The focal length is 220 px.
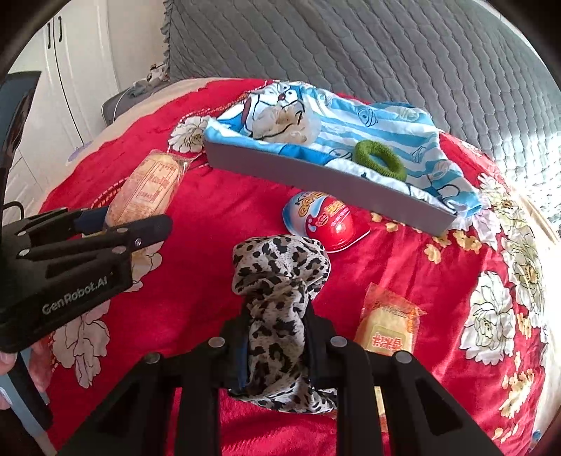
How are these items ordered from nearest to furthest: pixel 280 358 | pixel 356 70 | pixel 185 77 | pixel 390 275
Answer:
pixel 280 358 < pixel 390 275 < pixel 356 70 < pixel 185 77

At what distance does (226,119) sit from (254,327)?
254mm

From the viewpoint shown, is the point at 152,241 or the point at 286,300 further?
the point at 152,241

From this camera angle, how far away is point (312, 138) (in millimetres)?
230

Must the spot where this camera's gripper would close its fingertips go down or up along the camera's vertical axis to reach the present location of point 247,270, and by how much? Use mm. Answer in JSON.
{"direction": "up", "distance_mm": 23}

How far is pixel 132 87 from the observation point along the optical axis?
615 millimetres

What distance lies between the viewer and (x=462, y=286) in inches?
5.81

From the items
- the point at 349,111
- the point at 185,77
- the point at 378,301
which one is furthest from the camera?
the point at 185,77

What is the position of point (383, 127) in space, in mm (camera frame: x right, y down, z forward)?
(174, -194, 291)

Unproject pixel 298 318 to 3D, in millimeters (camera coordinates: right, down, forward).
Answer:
(8, 31, 87)

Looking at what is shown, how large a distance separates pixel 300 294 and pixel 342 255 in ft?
0.309

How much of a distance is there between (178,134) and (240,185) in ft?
0.543

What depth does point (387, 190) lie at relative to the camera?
182 mm

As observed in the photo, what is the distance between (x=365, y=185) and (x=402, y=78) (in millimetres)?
478

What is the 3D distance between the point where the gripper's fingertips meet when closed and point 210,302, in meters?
0.060

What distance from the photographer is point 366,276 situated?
16.4 cm

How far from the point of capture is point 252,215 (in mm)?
202

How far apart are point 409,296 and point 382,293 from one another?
36mm

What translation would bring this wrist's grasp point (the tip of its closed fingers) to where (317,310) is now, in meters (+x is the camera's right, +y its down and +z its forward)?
(0.027, 0.011, 0.021)

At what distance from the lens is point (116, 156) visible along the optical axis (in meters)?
0.249

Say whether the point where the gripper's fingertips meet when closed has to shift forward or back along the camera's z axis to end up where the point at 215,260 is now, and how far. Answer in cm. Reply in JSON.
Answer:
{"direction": "forward", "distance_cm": 4.7}

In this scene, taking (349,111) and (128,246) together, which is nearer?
(128,246)

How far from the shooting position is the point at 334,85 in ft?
1.476

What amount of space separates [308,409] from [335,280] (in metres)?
0.104

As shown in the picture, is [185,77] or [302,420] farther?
[185,77]

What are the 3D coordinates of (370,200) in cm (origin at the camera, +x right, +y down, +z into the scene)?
(9.1, -4.4, 19.9)

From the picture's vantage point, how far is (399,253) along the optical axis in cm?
17.7
